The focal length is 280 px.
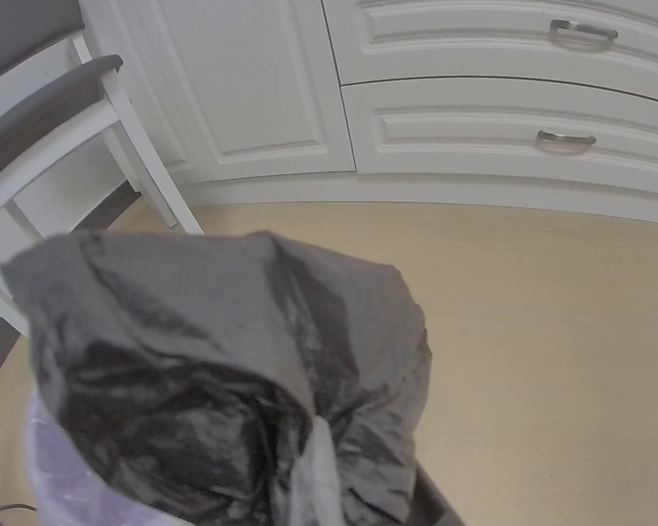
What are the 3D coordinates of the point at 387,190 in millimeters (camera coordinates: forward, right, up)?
(606, 127, 158)

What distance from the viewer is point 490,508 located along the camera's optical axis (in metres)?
0.211

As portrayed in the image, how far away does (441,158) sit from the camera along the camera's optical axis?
0.496 meters

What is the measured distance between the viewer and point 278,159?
0.621 metres

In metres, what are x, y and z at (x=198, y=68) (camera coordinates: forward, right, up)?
(0.502, -0.279, 0.407)

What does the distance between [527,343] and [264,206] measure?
0.658m

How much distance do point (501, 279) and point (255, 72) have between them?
58.2cm

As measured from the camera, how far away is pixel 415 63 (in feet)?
1.283

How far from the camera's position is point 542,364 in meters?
0.304

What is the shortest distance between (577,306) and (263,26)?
697mm

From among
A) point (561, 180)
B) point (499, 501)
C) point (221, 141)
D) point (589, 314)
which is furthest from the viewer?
point (221, 141)

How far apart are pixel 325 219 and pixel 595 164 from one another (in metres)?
0.563

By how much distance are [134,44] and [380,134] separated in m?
0.606

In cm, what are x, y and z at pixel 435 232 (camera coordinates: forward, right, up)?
(52.7, 20.5, 6.0)

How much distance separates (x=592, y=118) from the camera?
32.9 centimetres

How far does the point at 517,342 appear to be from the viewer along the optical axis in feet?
1.098

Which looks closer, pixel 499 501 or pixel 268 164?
pixel 499 501

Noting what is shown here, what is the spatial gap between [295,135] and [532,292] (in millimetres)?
531

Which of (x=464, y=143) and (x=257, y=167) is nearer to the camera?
(x=464, y=143)

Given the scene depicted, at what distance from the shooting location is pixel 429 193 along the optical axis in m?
0.573

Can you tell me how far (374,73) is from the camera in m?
0.425

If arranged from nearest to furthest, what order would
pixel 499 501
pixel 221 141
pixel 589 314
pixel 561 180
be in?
pixel 499 501 < pixel 589 314 < pixel 561 180 < pixel 221 141
